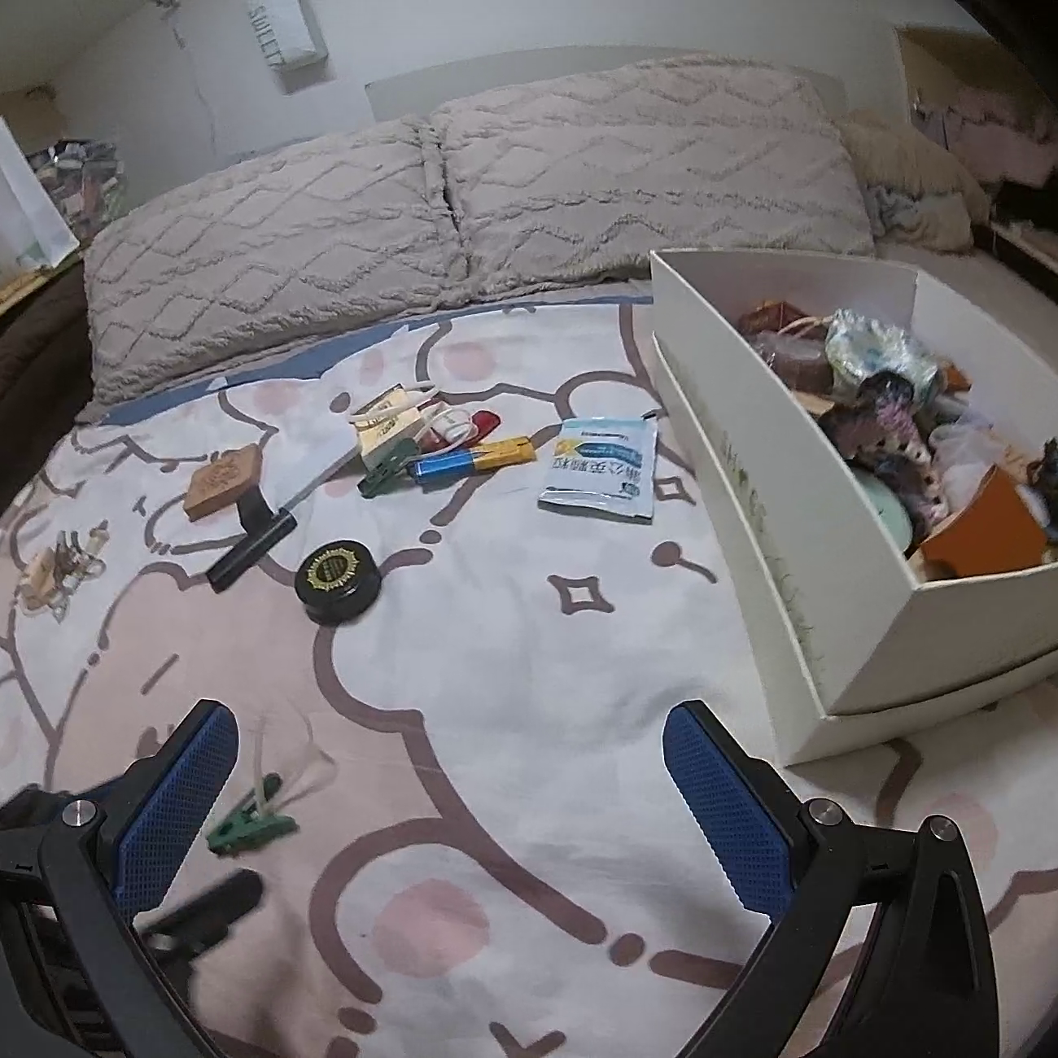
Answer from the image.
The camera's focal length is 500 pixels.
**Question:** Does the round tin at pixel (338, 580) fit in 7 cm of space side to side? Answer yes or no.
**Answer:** yes

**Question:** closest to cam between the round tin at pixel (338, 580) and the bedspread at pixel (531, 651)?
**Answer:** Should be the bedspread.

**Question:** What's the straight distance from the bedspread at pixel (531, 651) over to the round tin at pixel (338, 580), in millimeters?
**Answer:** The distance is about 113 mm.

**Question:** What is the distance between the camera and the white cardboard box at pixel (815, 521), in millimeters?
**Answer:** Roughly 139 mm.

